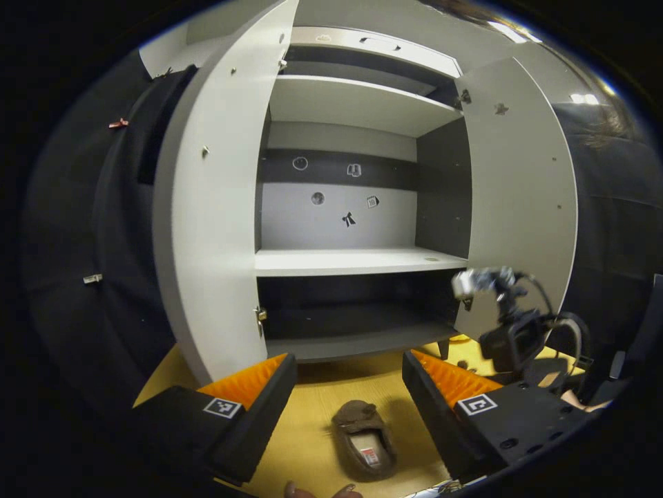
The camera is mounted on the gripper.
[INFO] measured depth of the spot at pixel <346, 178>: 62 centimeters
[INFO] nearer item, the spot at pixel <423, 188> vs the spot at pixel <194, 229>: the spot at pixel <194, 229>
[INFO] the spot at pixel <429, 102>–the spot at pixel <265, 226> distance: 59 centimeters
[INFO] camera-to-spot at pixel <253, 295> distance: 32 centimeters
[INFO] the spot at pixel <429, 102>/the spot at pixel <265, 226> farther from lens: the spot at pixel <265, 226>
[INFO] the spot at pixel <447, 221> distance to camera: 53 centimeters
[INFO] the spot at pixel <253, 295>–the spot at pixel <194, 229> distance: 22 centimeters
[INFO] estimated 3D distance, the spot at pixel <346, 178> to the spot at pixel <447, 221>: 32 centimeters
